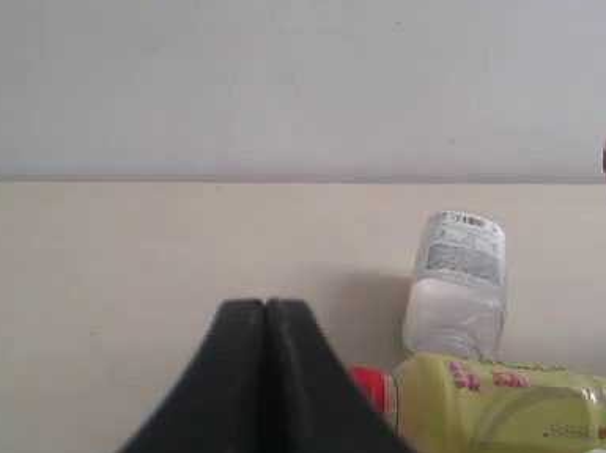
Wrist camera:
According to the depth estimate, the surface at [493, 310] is 49.8 cm from the camera.
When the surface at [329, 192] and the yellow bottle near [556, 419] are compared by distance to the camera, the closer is the yellow bottle near [556, 419].
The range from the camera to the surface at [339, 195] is 74.8 cm.
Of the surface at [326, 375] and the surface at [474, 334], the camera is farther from the surface at [474, 334].
